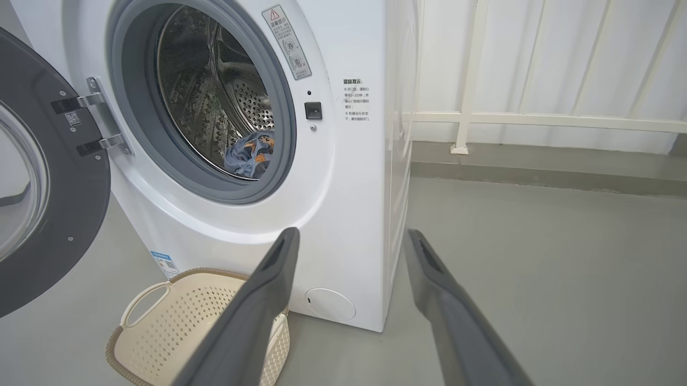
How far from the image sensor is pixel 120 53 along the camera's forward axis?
367mm

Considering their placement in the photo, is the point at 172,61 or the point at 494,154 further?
the point at 494,154

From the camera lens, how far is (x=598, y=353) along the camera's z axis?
0.454 m

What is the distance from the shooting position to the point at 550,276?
617mm

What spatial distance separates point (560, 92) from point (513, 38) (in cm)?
26.3

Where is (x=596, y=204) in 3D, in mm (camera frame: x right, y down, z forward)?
(849, 37, 864)

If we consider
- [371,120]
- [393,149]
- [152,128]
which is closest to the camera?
[371,120]

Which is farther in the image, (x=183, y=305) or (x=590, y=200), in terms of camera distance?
(x=590, y=200)

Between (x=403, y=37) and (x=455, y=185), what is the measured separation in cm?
79.7

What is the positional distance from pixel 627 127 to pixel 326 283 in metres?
1.195

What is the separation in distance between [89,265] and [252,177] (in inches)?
27.46

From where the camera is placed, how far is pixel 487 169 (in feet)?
3.340

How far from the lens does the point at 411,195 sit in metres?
0.993

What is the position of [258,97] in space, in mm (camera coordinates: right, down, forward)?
(-231, -257, 703)

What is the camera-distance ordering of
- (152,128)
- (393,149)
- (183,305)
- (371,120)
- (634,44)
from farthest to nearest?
(634,44)
(183,305)
(152,128)
(393,149)
(371,120)

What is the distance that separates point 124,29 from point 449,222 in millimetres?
865

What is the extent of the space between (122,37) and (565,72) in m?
1.226

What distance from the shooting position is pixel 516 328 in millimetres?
512

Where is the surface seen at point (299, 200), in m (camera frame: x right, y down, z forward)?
(-0.070, 0.011, 0.416)

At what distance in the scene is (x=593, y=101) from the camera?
910mm

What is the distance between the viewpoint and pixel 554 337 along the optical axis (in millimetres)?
490

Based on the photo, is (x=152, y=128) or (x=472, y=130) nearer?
(x=152, y=128)

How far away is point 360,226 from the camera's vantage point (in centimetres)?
38.6
